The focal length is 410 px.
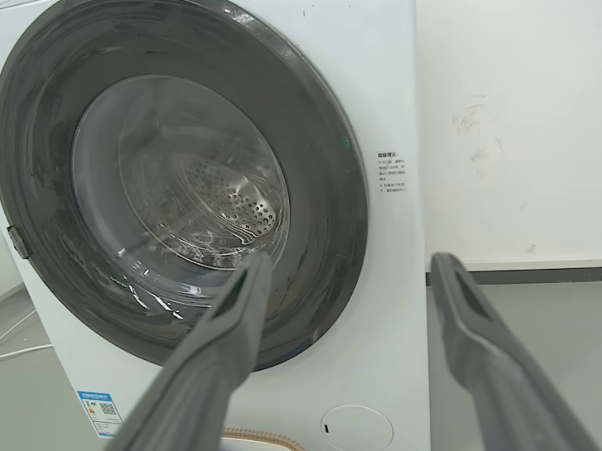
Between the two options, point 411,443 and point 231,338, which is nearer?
point 231,338

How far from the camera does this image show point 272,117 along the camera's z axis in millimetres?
438

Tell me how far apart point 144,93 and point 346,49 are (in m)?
0.252

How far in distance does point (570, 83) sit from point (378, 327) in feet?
2.485

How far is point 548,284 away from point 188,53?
104.4 cm

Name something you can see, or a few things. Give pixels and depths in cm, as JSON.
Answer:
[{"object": "door", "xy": [32, 130], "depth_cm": 53.0}]

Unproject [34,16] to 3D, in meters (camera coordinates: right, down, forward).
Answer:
(-0.298, -0.234, 0.488)

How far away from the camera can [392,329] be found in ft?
1.738

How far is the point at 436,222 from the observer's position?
3.502ft

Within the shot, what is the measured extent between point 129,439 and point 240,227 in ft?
1.728

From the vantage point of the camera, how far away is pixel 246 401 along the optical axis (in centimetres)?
64.3

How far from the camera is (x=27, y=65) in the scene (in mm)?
484

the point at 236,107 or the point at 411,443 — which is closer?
the point at 236,107

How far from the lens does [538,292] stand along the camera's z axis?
101.6 centimetres

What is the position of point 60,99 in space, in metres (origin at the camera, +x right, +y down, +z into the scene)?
(-0.282, -0.148, 0.512)

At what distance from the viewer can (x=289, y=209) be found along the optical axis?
19.18 inches

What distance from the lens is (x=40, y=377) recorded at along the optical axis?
1.050m

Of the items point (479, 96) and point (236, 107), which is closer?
point (236, 107)
